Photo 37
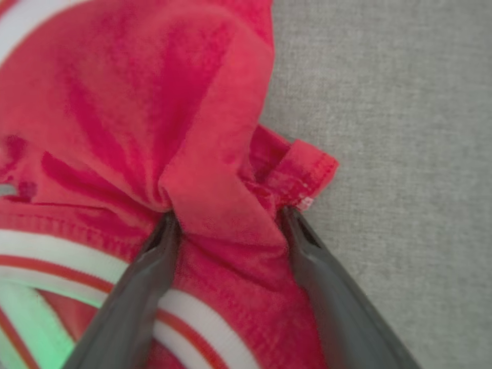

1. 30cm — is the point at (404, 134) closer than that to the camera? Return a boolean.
true
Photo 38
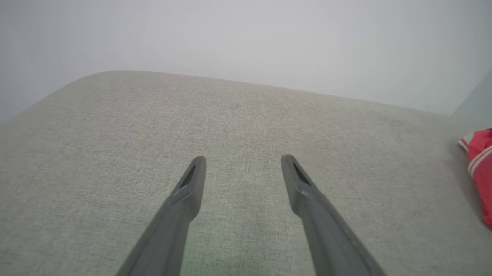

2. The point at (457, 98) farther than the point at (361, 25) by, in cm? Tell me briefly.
by 11.2cm
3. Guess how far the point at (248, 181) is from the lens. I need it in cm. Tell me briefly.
18.0cm, roughly.
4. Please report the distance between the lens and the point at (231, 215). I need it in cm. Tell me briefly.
Approximately 15.6cm.
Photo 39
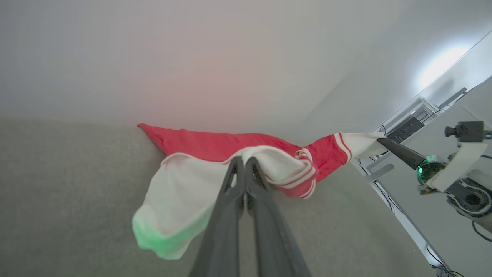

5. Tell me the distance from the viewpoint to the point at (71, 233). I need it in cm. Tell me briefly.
Approximately 16.8cm.
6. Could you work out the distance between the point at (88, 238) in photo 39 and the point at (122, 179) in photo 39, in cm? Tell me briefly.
Around 7.0cm.
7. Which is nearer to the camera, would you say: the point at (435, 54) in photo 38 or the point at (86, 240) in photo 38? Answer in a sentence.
I'd say the point at (86, 240) in photo 38.
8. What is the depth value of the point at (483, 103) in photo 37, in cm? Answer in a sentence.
The point at (483, 103) in photo 37 sits about 13.1cm away.
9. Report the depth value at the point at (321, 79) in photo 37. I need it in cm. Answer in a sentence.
It's roughly 13.9cm from the lens.
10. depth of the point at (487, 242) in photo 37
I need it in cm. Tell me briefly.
Approximately 12.2cm.
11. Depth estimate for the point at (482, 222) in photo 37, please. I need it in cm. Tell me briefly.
12.3cm from the camera.
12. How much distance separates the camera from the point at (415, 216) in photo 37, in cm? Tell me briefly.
Close to 12.5cm.
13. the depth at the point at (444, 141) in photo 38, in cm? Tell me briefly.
Close to 27.6cm.
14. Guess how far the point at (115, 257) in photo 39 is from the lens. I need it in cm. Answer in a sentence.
The depth is 17.1cm.
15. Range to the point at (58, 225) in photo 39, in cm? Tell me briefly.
About 16.7cm from the camera.
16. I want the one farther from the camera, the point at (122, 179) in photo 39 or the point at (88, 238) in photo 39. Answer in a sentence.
The point at (122, 179) in photo 39 is further.
